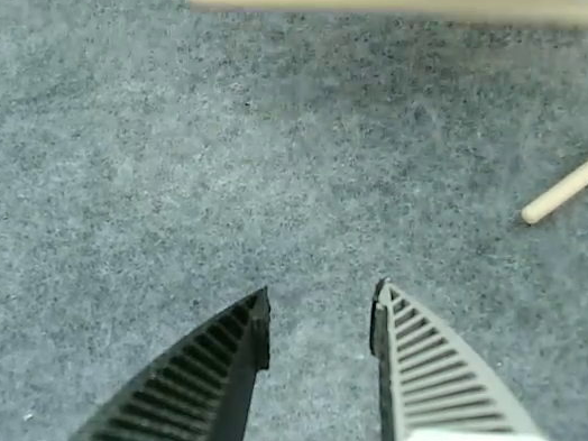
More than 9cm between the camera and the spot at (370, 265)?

yes

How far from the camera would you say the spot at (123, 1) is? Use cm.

approximately 20.2cm

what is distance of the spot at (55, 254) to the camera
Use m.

approximately 0.187m

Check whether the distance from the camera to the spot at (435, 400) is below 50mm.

no

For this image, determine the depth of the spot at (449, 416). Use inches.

approximately 3.3in

